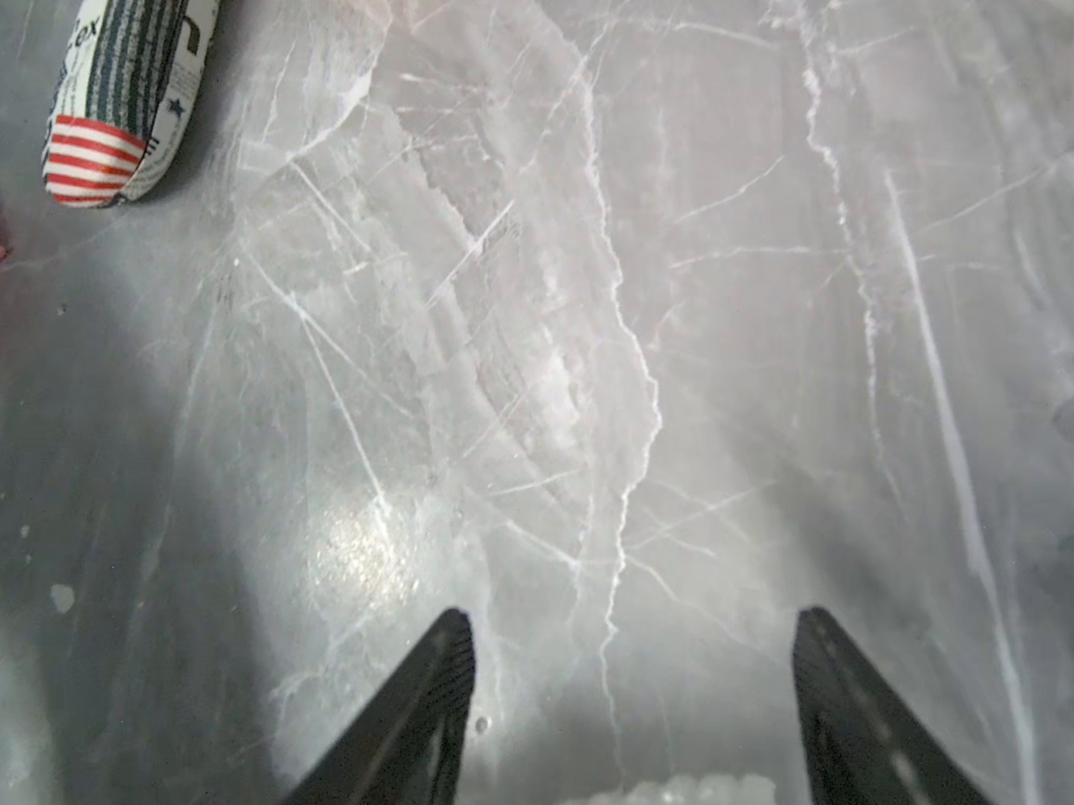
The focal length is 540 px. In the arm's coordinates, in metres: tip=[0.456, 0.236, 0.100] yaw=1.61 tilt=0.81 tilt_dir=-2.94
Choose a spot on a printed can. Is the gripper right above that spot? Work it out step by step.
Printed can: pixel (137, 48)
Where the gripper would land: (657, 591)
Error right in the image ≈ -0.227 m
Error up in the image ≈ 0.207 m
Image right, in the arm's axes = (cos(yaw), sin(yaw)) = (cos(1.61), sin(1.61)) = (-0.039, 0.999)
Image up, in the arm's axes = (-sin(yaw), cos(yaw)) = (-0.999, -0.039)
Move = error right * image right + error up * image up = -0.227 * (-0.039, 0.999) + 0.207 * (-0.999, -0.039) = (-0.198, -0.235) m
Target = tip + move = (0.456, 0.236) + (-0.198, -0.235) = (0.258, 0.001) m
Length of the move = sqrt((-0.198)^2 + (-0.235)^2) = 0.307 m
Lined up (within 0.02 m)? 0.307 >= 0.02, so no
